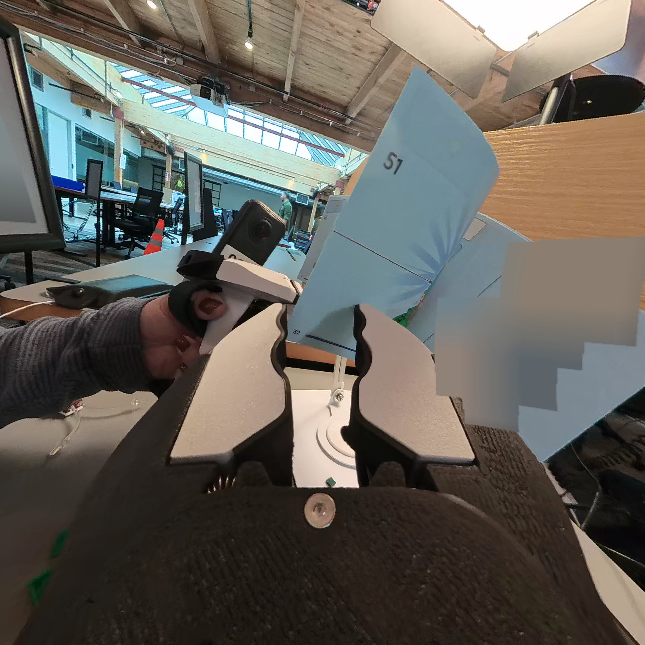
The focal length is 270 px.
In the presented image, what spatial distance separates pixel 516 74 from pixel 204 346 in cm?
67.0

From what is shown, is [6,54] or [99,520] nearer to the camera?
[99,520]

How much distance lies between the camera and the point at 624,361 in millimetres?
154

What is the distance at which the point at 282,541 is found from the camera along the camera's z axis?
4.5 centimetres

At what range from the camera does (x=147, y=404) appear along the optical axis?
1.076ft

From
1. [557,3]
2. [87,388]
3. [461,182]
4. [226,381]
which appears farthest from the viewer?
[557,3]

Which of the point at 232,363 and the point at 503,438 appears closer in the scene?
the point at 503,438

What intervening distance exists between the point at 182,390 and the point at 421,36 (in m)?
0.646

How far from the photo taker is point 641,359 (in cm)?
15.2

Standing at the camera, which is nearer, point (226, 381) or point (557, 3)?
point (226, 381)

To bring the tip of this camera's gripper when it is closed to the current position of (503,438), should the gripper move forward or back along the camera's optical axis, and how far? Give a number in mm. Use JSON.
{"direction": "back", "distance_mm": 77}

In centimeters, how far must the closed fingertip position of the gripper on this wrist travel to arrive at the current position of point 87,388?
21.3

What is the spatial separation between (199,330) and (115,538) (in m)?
0.137

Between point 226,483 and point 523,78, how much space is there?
69.4cm

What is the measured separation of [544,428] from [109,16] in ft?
24.034

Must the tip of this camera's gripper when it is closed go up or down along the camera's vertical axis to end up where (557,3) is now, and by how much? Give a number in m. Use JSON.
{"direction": "up", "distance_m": 0.438}

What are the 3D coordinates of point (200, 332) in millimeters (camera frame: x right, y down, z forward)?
(-79, 6, 175)

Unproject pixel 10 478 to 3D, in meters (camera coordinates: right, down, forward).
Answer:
(-0.251, 0.126, 0.218)

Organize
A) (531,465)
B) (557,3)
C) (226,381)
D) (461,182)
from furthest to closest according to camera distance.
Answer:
1. (557,3)
2. (461,182)
3. (226,381)
4. (531,465)

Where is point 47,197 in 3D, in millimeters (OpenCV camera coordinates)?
(-466, -213, 459)

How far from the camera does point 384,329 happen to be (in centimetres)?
10.4

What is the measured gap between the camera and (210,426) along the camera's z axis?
6.8cm

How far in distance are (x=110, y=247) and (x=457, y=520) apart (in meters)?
5.416

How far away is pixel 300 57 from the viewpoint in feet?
13.731

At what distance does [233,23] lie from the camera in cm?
382.2

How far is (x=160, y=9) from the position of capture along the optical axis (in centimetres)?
390.5

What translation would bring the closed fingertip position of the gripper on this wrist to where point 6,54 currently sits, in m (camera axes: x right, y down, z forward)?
(-0.451, -0.372, 0.243)
